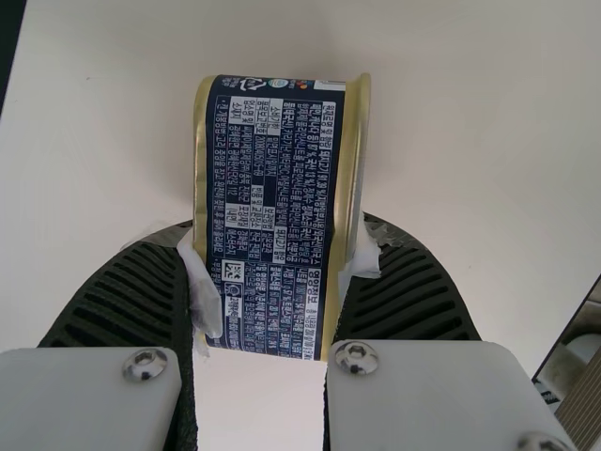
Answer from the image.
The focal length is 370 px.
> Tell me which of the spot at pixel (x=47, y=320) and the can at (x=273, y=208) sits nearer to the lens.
The can at (x=273, y=208).
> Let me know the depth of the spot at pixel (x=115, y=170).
~16.7 centimeters.
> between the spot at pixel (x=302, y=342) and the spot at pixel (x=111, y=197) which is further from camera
The spot at pixel (x=111, y=197).
